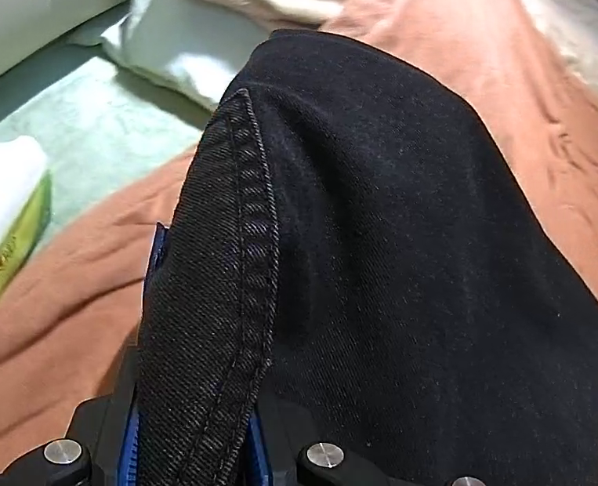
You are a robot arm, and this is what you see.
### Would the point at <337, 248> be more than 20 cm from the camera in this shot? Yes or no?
No.

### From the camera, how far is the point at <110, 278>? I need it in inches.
Approx. 11.5 in.

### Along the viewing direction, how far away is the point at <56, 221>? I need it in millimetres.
Approx. 318 mm.

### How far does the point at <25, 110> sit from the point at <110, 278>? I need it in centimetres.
Approx. 19.1 cm.

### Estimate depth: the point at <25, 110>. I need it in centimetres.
Approx. 35.8 cm.

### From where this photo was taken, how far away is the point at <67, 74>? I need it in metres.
Approx. 0.396 m.

